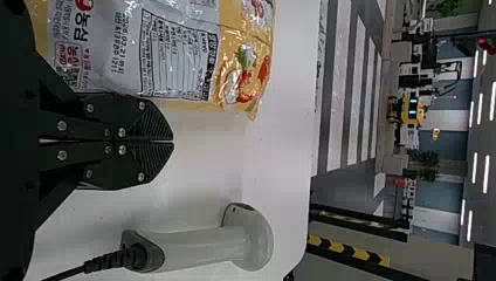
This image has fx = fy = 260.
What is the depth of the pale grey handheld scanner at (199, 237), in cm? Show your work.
Physical size ≈ 14.1 cm
Edges: (122, 239), (271, 237)
Apparent size = √((271 - 122)² + (239 - 237)²) = 149 px
Distance from the camera = focal length · physical size / apparent size = 260 · 14.1 / 149 = 24.6 cm
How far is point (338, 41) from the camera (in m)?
3.06
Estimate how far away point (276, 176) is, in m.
0.44
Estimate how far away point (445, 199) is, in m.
10.32
